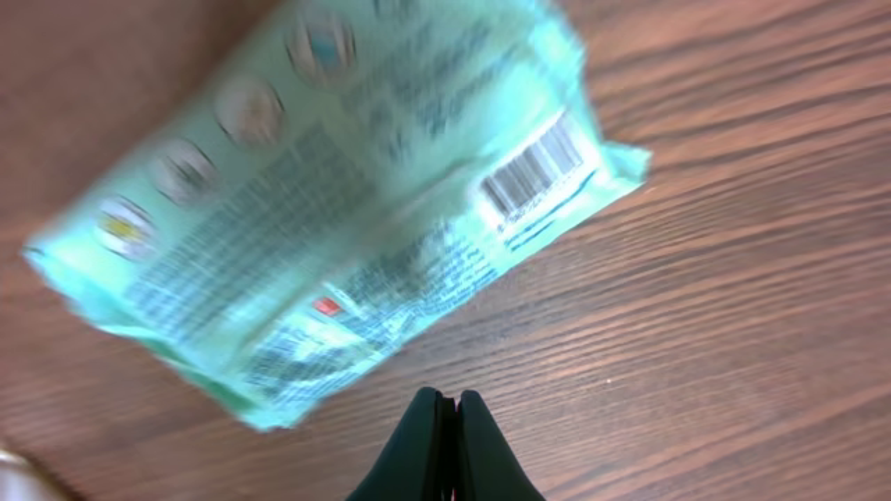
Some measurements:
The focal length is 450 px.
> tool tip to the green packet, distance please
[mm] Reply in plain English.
Around 57 mm, I'd say.
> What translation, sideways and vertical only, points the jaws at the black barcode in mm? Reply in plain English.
It needs 24 mm right and 46 mm up.
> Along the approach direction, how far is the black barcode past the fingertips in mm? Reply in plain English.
That'd be 30 mm.
